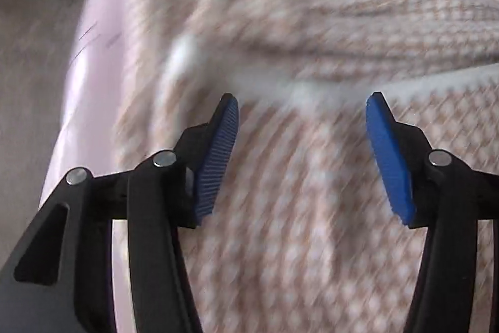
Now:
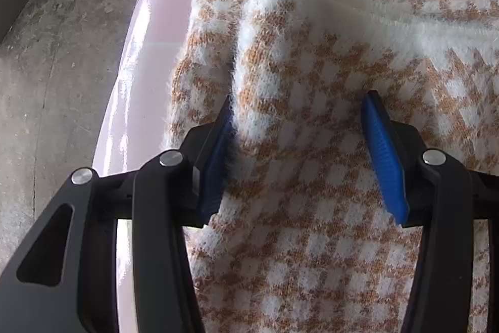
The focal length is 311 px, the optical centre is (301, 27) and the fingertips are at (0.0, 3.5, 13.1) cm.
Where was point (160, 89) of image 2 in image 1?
[104, 136]
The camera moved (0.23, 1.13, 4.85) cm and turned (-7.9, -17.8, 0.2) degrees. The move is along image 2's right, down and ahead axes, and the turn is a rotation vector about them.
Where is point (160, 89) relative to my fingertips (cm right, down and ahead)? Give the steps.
In image 1: (104, 136)
Lens distortion: too large to triangulate
Depth by eye ≈ 14.1 cm
Right of the camera ≈ -7.0 cm
Down from the camera ≈ 3.1 cm
Offset = (right, down, depth) − fingertips = (-7.0, 3.1, 14.1) − (0.0, 3.5, 13.1) = (-7.0, -0.4, 1.0) cm
Would closing now pinch that exact spot? no
